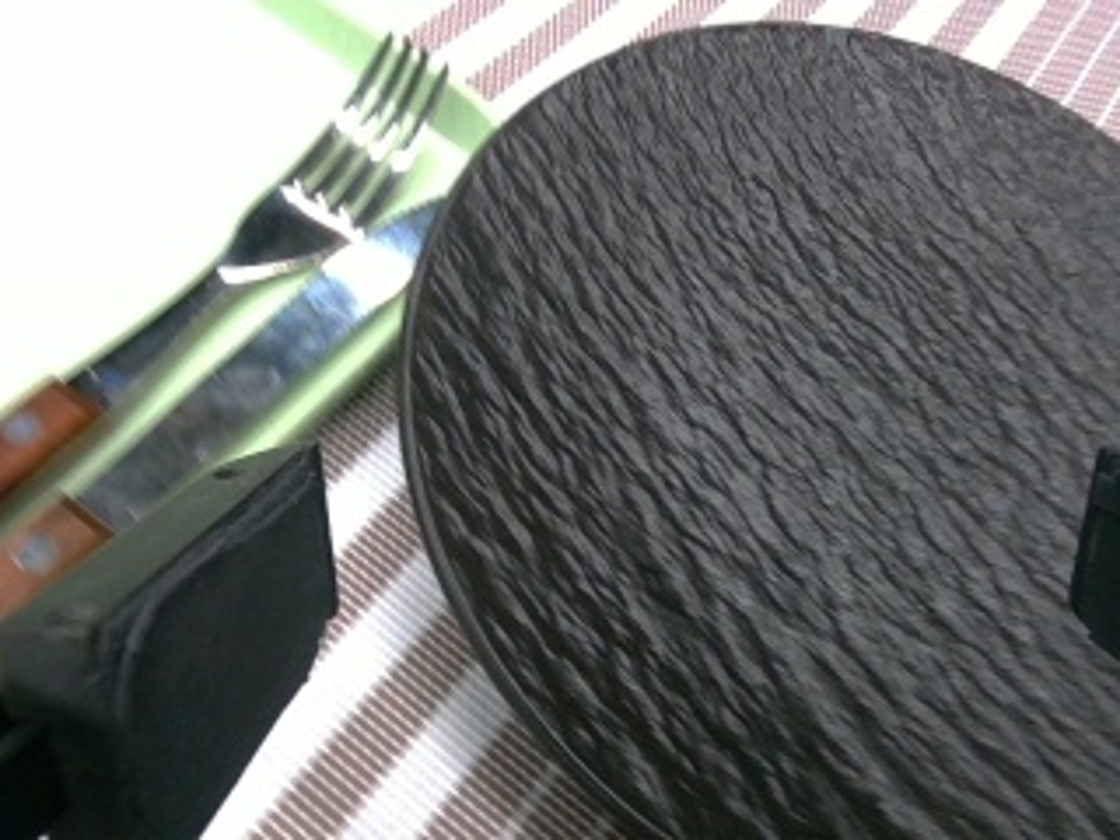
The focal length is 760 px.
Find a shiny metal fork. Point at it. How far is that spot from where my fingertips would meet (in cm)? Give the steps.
Where the fingertips would meet: pixel (692, 462), depth: about 11.2 cm
Shiny metal fork: pixel (316, 215), depth: about 17.4 cm
Forward = object depth - fingertip depth = 17.4 - 11.2 = 6.2 cm
Right of the fingertips: about -8.1 cm
Down from the fingertips: about -5.3 cm
Straight-line distance = sqrt(forward^2 + right^2 + down^2) = sqrt(6.2^2 + (-8.1)^2 + (-5.3)^2) = 11.5 cm
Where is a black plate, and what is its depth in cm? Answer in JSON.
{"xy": [817, 288], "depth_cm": 18.2}
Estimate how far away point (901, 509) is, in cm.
16.0
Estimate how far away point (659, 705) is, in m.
0.125
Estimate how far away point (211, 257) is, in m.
0.166
